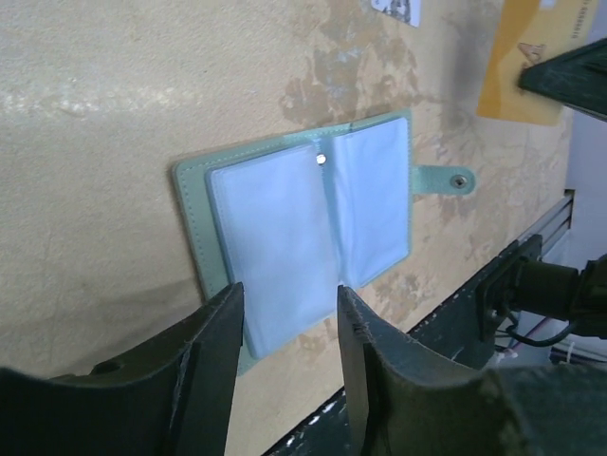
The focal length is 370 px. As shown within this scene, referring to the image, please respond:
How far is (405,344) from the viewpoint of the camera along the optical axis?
86 mm

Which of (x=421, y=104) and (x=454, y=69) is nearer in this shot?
(x=421, y=104)

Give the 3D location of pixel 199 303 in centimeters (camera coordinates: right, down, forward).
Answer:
(-4.9, 3.2, 16.4)

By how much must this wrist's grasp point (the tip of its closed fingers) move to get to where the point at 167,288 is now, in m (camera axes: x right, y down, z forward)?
(-0.051, -0.001, 0.004)

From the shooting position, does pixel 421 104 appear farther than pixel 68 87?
Yes

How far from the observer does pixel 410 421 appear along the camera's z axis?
50 mm

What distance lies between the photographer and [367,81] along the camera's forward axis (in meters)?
0.220

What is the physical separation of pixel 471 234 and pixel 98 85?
34.1 cm

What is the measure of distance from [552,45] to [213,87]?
22.6 cm

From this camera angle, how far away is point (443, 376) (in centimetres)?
6.3

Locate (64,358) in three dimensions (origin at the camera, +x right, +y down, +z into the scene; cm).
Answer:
(-8.7, 4.5, 12.9)

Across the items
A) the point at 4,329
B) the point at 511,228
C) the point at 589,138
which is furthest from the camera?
the point at 589,138

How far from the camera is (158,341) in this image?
0.087 metres

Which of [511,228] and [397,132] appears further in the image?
[511,228]

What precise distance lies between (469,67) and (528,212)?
0.270 m

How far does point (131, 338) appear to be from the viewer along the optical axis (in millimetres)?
145

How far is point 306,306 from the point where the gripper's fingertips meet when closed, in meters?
0.050

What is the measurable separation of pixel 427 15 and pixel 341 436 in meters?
0.298

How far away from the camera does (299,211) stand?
0.183m

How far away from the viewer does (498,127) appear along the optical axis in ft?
1.226

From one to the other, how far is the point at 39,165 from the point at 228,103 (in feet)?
0.245

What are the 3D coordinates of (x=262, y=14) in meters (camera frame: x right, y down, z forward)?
(-0.021, -0.096, 0.164)

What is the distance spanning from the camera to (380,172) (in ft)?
0.714

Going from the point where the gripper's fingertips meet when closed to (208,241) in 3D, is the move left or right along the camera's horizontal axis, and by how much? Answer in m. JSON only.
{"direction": "left", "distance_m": 0.035}

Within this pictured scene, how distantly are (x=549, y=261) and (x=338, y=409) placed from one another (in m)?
0.501

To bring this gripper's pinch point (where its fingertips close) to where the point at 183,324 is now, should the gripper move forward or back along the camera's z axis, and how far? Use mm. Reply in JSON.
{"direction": "back", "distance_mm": 49}

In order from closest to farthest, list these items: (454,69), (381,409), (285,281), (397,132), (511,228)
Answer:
(381,409) < (285,281) < (397,132) < (454,69) < (511,228)
